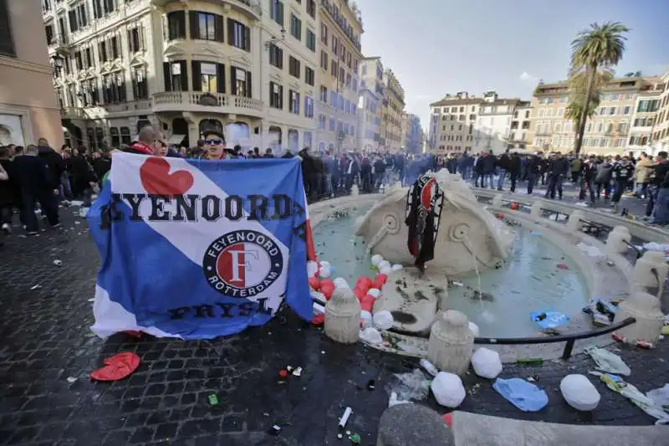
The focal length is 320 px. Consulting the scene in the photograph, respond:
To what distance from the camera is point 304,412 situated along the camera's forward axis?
2.81m

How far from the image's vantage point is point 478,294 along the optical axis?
19.6ft

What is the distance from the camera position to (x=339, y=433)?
262cm

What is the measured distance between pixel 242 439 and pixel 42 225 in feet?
30.6

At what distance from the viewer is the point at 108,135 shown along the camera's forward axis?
27375mm

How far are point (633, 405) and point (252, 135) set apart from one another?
24.3 meters

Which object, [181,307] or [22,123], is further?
[22,123]

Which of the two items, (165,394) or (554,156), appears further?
(554,156)

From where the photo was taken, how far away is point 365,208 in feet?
42.0

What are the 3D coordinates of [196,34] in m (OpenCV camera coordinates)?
(-8.73, -11.95, 20.30)

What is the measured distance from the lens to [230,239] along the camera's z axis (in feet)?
12.2

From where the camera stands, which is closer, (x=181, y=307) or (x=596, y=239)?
(x=181, y=307)

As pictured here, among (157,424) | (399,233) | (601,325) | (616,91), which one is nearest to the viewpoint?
(157,424)

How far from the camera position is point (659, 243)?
7887 mm

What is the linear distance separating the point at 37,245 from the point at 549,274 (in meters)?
11.1

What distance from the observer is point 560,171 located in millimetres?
13930

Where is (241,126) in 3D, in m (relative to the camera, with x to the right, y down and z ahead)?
(-6.83, -7.05, 23.42)

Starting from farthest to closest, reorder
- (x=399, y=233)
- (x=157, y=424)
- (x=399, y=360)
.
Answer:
(x=399, y=233), (x=399, y=360), (x=157, y=424)

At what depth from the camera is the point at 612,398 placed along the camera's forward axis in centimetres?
305

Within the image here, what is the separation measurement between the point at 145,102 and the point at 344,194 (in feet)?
56.2

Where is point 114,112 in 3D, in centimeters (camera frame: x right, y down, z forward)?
(-1769, -890, 2577)

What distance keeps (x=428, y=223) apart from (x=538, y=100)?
80.2m

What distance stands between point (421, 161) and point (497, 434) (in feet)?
67.3
